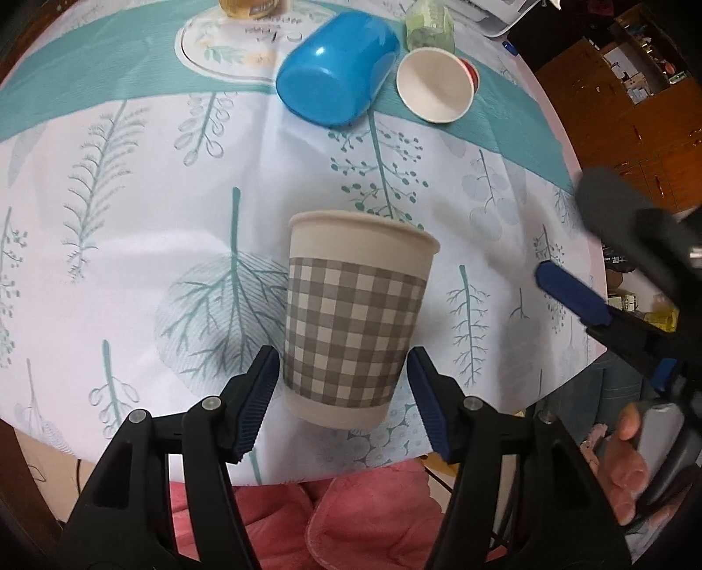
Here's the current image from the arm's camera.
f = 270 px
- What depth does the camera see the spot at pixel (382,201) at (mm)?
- 186 mm.
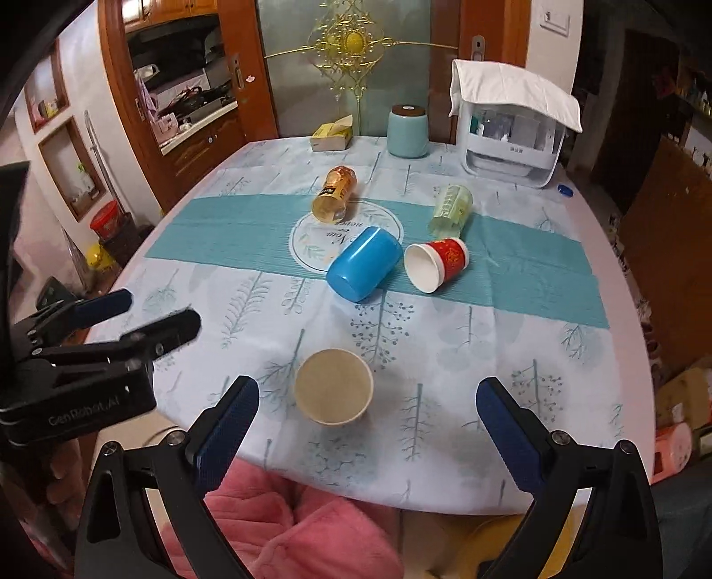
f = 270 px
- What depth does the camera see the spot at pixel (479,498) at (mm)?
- 240 mm.
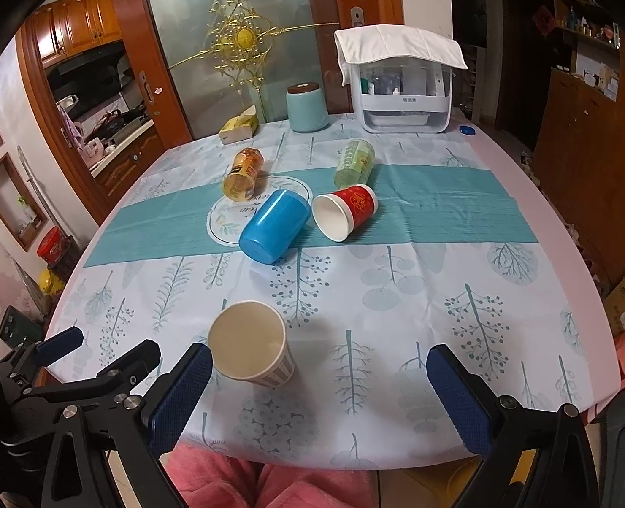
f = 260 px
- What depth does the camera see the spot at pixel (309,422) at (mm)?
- 226 mm.
